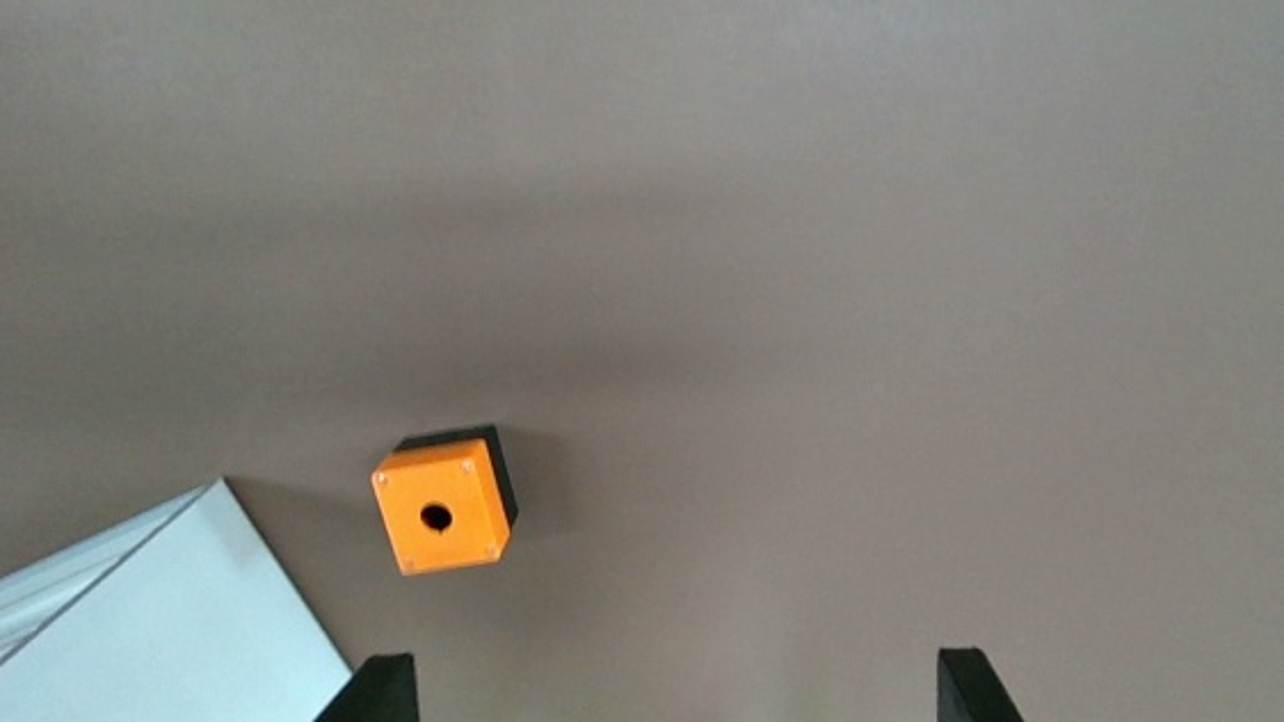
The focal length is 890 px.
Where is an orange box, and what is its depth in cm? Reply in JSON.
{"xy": [444, 492], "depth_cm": 59.6}
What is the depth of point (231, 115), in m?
0.583
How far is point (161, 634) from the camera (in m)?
0.542
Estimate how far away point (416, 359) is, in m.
0.635
